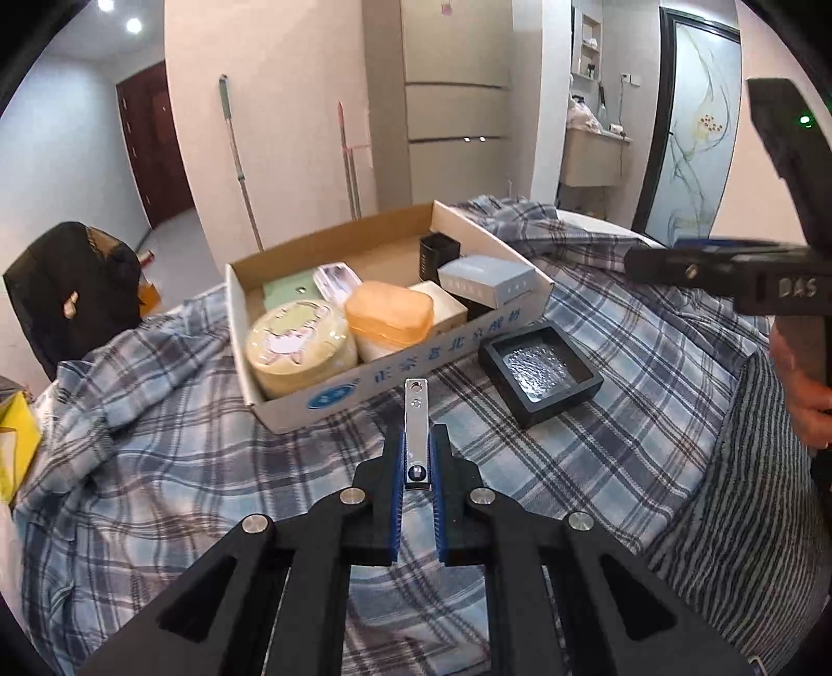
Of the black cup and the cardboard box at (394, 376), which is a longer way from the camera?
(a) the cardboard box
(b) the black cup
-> (b) the black cup
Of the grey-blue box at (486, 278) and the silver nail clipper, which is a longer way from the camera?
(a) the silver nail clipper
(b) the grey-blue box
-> (b) the grey-blue box
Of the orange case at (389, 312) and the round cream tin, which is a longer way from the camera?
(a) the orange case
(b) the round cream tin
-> (a) the orange case
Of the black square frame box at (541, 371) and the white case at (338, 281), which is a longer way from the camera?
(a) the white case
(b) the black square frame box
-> (a) the white case
